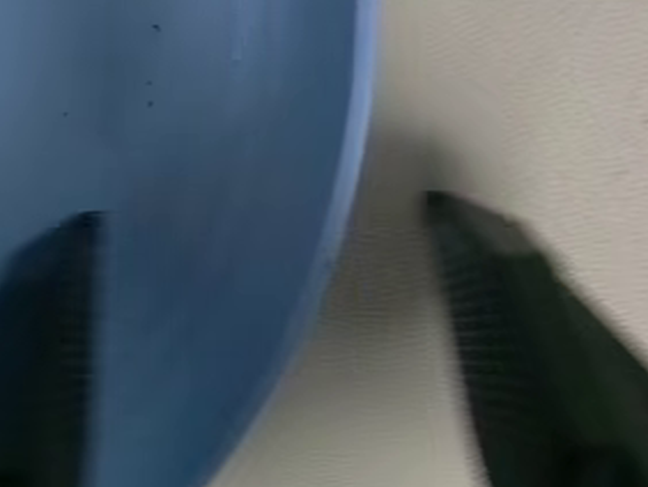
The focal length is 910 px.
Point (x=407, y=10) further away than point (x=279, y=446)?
nope
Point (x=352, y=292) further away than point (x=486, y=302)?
yep
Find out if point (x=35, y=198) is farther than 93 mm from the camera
yep
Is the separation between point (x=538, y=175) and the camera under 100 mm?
nope
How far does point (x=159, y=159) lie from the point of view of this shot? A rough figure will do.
approx. 145 mm
